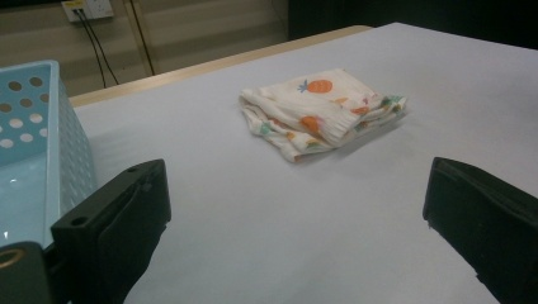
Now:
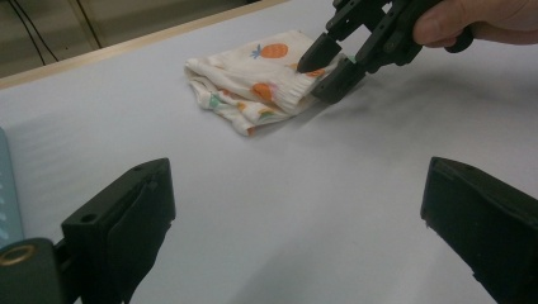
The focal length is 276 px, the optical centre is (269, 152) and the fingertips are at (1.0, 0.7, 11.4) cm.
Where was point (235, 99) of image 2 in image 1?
[284, 128]
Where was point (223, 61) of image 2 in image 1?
[274, 93]
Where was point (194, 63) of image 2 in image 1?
[249, 94]
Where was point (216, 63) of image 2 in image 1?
[267, 95]
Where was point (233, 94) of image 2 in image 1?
[283, 124]
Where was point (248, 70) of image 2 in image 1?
[295, 102]
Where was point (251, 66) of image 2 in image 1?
[299, 99]
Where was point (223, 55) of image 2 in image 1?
[274, 87]
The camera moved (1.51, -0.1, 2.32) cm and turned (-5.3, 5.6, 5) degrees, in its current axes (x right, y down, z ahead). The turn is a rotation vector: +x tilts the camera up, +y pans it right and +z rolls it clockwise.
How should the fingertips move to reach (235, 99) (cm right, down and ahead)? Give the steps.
In image 1: (284, 128)
Lens distortion: small
Corrected for the turn = (284, 128) rotated by (5.3, -5.6, -5) degrees = (254, 102)
Shift in x = 254 - 235 = 19 px
Pixels from centre = 254 - 269 = -15 px
Depth = (focal length · move right - pixels from centre · move ahead) / shift = (276 · 1.51 - (-15) · 2.32) / 19 = (416.76 - (-34.8)) / 19 = 451.56 / 19 = 23.8 cm
Right of the camera = (x - centre x) · depth / focal length = (235 - 269) · 23.8 / 276 = -2.9 cm
Down from the camera = (y - centre y) · depth / focal length = (99 - 152) · 23.8 / 276 = -4.6 cm
Offset = (right, down, depth) - fingertips = (-2.9, -4.6, 23.8) - (1.0, 0.7, 11.4) = (-3.9, -5.3, 12.4) cm
Between the fingers? no
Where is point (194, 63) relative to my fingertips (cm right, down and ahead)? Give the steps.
In image 1: (249, 94)
Lens distortion: small
Corrected for the turn = (249, 94) rotated by (5.3, -5.6, -5) degrees = (214, 69)
Shift in x = 214 - 194 = 20 px
Pixels from centre = 214 - 269 = -55 px
Depth = (focal length · move right - pixels from centre · move ahead) / shift = (276 · 1.51 - (-55) · 2.32) / 20 = (416.76 - (-127.6)) / 20 = 544.36 / 20 = 27.2 cm
Right of the camera = (x - centre x) · depth / focal length = (194 - 269) · 27.2 / 276 = -7.4 cm
Down from the camera = (y - centre y) · depth / focal length = (63 - 152) · 27.2 / 276 = -8.8 cm
Offset = (right, down, depth) - fingertips = (-7.4, -8.8, 27.2) - (1.0, 0.7, 11.4) = (-8.4, -9.5, 15.8) cm
Between the fingers? no
